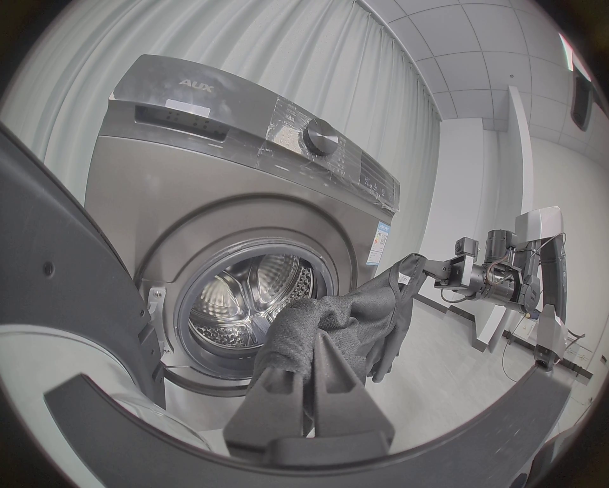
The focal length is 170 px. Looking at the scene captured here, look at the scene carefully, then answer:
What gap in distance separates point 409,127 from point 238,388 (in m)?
2.167

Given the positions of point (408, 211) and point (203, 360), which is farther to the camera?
point (408, 211)

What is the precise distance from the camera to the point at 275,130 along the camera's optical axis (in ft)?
0.629

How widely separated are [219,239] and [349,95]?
1218 millimetres

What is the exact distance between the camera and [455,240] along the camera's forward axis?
1.705 metres

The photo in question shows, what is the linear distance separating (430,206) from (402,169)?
1114 millimetres

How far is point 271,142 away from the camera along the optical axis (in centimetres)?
19.2

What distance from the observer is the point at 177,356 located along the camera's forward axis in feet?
0.676

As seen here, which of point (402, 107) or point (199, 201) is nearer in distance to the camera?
point (199, 201)

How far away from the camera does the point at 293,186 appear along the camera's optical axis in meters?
0.236

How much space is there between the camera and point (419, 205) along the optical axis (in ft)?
5.599

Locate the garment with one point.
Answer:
[347,318]

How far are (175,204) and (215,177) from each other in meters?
0.059

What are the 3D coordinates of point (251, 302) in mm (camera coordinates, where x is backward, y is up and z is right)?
(-591, -224, -200)

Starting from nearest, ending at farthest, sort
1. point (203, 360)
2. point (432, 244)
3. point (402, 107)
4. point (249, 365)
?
point (203, 360)
point (249, 365)
point (402, 107)
point (432, 244)

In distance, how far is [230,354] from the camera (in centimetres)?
32.7

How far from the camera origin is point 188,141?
0.148m

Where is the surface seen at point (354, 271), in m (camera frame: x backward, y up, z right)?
(-0.383, -0.066, 0.121)
